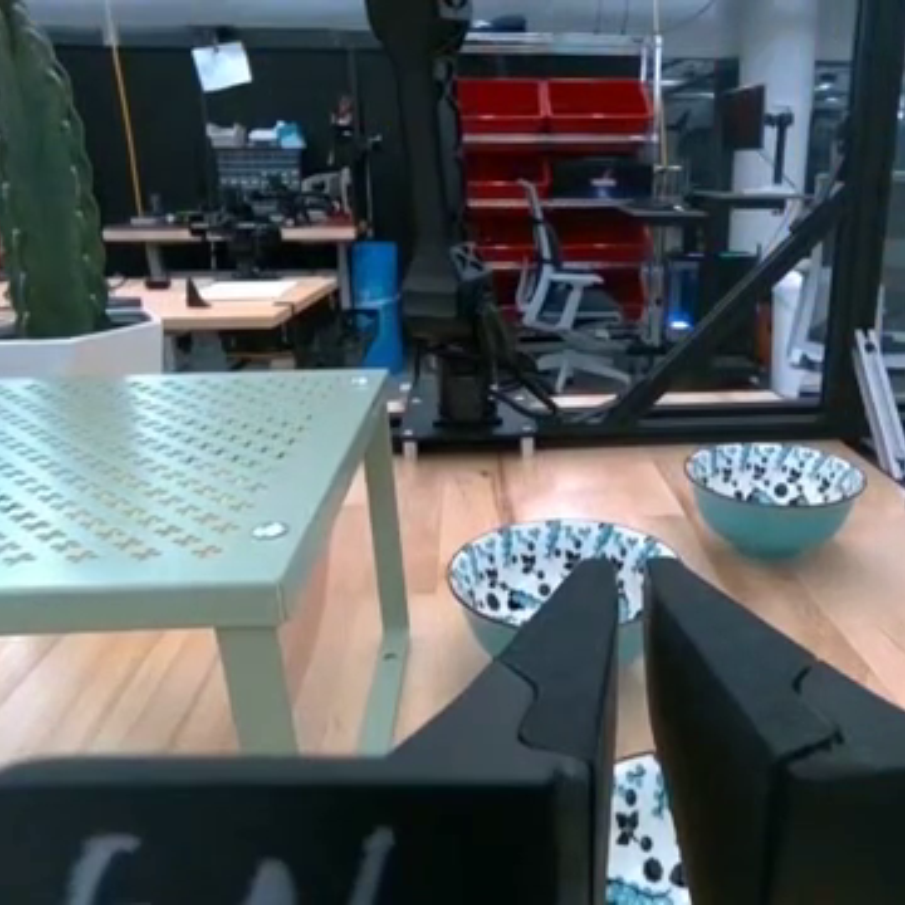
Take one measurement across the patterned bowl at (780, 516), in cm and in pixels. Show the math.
Real size ≈ 9.5 cm
Edge pixels: (697, 501), (853, 501)
Apparent size = 853 - 697 = 156 px
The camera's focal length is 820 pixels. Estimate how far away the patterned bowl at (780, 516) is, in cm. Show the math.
Depth = focal length · real size / apparent size = 820 · 9.5 / 156 = 49.9 cm
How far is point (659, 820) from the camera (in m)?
0.278
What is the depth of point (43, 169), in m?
0.580
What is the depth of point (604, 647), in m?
0.079
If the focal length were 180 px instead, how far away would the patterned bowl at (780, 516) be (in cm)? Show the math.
Depth = focal length · real size / apparent size = 180 · 9.5 / 156 = 11.0 cm
